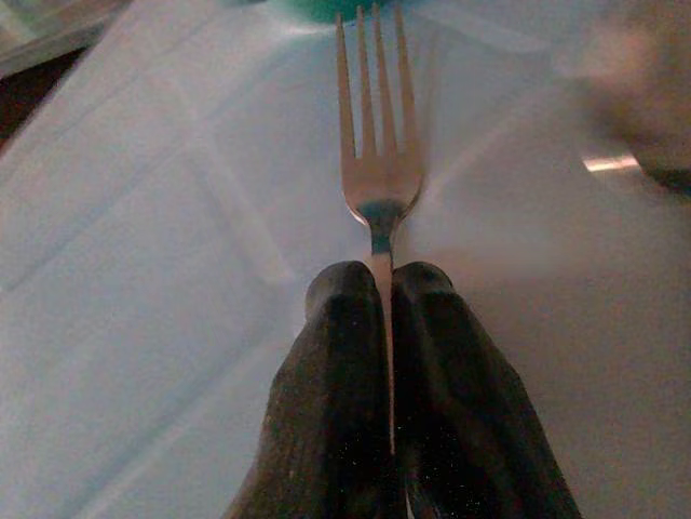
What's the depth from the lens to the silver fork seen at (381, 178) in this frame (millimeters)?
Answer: about 129 millimeters
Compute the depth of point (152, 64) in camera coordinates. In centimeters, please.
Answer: about 23.4 centimeters
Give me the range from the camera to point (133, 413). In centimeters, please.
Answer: about 10.9 centimeters
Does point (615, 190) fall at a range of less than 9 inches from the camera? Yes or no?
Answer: yes
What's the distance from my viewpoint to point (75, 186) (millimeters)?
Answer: about 186 millimeters
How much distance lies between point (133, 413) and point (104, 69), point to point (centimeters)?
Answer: about 22.7 centimeters
